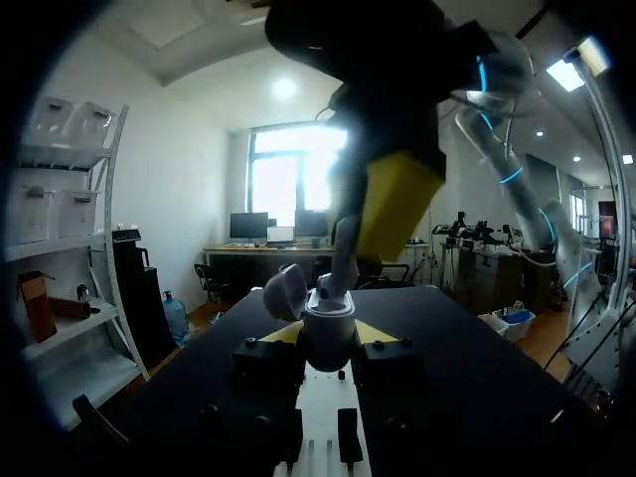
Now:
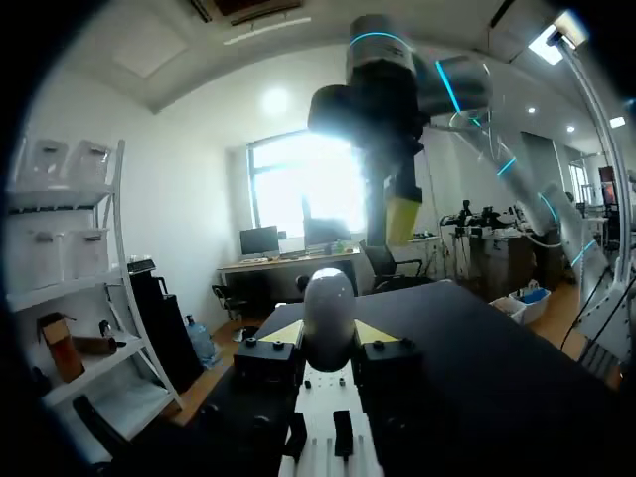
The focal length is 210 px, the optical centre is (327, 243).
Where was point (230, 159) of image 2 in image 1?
[230, 141]
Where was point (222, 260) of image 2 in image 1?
[208, 240]
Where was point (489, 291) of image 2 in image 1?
[473, 306]
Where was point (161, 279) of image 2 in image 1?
[144, 251]
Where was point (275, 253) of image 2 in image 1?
[263, 240]
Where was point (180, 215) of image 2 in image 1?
[173, 189]
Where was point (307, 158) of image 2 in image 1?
[308, 150]
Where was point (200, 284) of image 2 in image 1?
[183, 261]
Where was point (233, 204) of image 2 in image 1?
[227, 186]
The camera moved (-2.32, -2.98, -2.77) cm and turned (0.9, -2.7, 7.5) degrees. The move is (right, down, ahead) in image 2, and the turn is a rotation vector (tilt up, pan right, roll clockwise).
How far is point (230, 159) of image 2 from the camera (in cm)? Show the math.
Same point in image 1: (230, 141)
Lens distortion: too large to triangulate
Estimated depth ≈ 300.6 cm
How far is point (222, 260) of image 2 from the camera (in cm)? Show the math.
Same point in image 1: (208, 240)
Lens distortion: too large to triangulate
Estimated depth ≈ 256.8 cm
